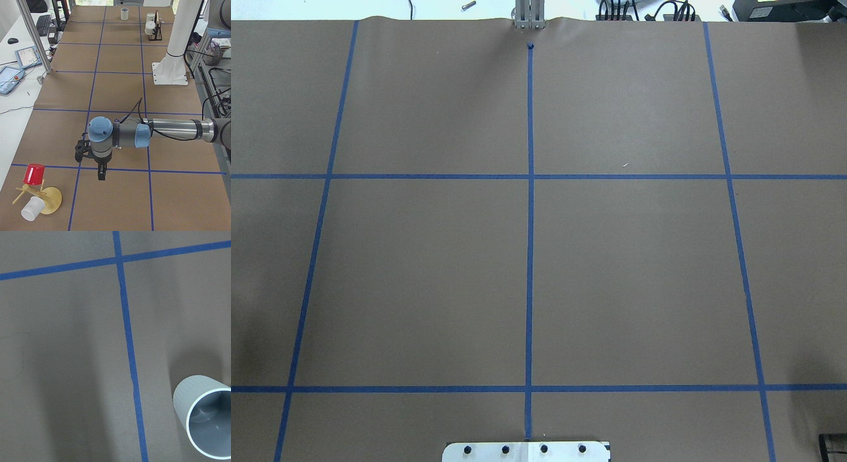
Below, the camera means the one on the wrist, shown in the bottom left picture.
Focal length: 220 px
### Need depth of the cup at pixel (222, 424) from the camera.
The depth is 31.6 centimetres.

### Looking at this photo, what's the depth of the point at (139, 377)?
35.0 centimetres from the camera.

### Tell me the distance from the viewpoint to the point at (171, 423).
35.2 centimetres, roughly.

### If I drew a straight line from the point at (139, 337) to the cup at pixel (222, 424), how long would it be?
It comes to 17.5 centimetres.

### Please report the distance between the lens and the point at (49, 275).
I'd estimate 34.8 centimetres.

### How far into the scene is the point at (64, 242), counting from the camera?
34.4 centimetres or so.

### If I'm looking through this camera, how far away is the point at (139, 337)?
Roughly 34.6 centimetres.

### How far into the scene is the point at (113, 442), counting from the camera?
Approximately 35.8 centimetres.

